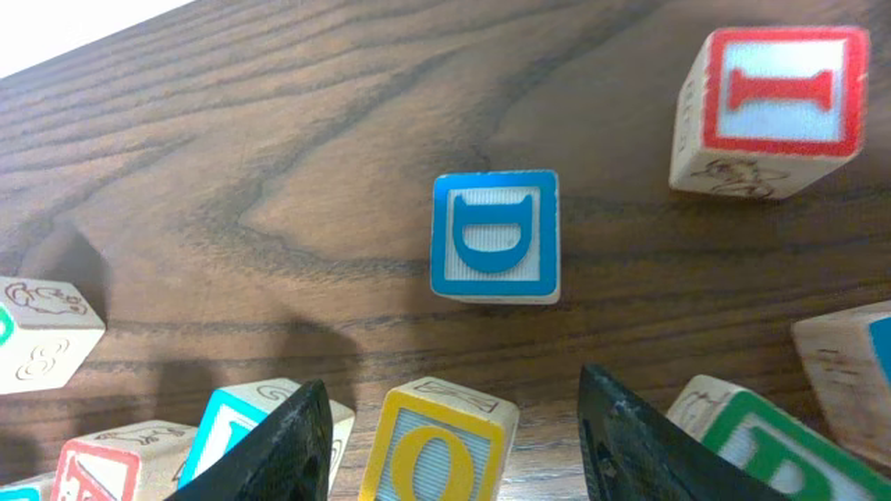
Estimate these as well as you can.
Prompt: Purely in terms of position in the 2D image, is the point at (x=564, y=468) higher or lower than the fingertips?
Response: lower

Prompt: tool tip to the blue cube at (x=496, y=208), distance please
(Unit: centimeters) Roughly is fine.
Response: 5

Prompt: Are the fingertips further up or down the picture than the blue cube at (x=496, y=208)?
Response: down

